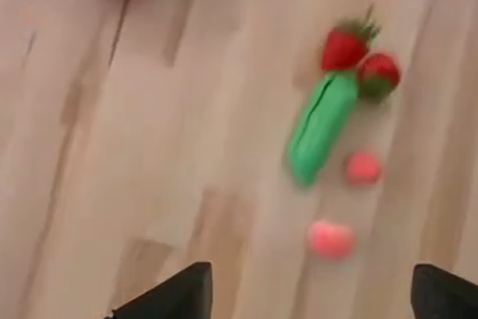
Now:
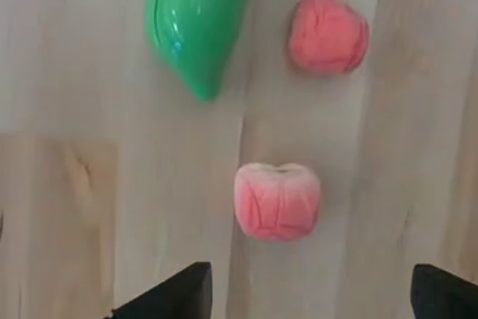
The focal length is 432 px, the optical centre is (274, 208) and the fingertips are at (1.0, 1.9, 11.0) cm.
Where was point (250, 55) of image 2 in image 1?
[326, 171]
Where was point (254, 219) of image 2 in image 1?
[319, 245]
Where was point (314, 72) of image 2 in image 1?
[355, 184]
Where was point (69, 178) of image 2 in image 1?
[235, 216]
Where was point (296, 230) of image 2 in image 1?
[339, 253]
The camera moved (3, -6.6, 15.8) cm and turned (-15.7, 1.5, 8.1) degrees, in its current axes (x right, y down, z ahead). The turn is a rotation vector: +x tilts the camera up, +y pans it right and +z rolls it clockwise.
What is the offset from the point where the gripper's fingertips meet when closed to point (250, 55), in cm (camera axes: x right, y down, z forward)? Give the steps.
In image 1: (326, 171)
Lens distortion: small
Corrected for the turn = (326, 171) rotated by (15.7, -1.5, -8.1) degrees = (303, 40)
Parallax in x = 303 − 250 = 53 px
Pixels from centre = 303 − 274 = 29 px
Depth = (focal length × move right − pixels from centre × move ahead) / parallax = (432 × 3 − 29 × 15.8) / 53 = (1296 − 458.2) / 53 = 837.8 / 53 = 15.8 cm
Right of the camera = (x − centre x) × depth / focal length = (250 − 274) × 15.8 / 432 = -0.9 cm
Down from the camera = (y − centre y) × depth / focal length = (55 − 208) × 15.8 / 432 = -5.6 cm
From the fingertips = (right, down, depth) − fingertips = (-0.9, -5.6, 15.8) − (1.0, 1.9, 11.0) = (-1.9, -7.5, 4.8) cm
Between the fingers? no
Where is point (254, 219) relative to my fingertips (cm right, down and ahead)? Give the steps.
In image 1: (319, 245)
Lens distortion: small
Corrected for the turn = (319, 245) rotated by (15.7, -1.5, -8.1) degrees = (305, 120)
Parallax in y = 120 − 219 = -99 px
Pixels from centre = 120 − 208 = -88 px
Depth = (focal length × move down − pixels from centre × move ahead) / parallax = (432 × (-6.6) − (-88) × 15.8) / (-99) = (-2851.2 − (-1390.4)) / (-99) = -1460.8 / (-99) = 14.8 cm
Right of the camera = (x − centre x) × depth / focal length = (254 − 274) × 14.8 / 432 = -0.7 cm
Down from the camera = (y − centre y) × depth / focal length = (219 − 208) × 14.8 / 432 = 0.4 cm
From the fingertips = (right, down, depth) − fingertips = (-0.7, 0.4, 14.8) − (1.0, 1.9, 11.0) = (-1.7, -1.5, 3.8) cm
Between the fingers? no
